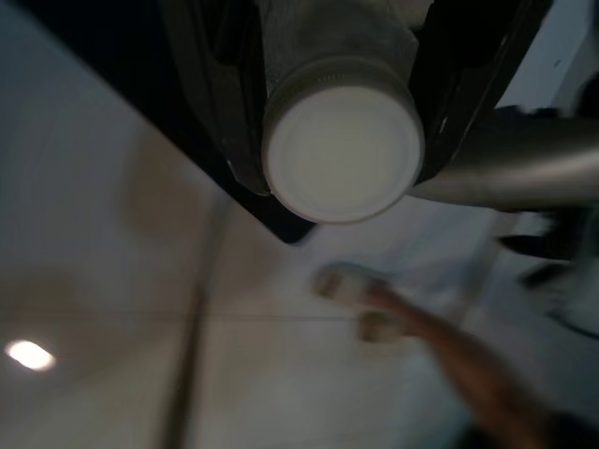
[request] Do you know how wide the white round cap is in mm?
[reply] 33
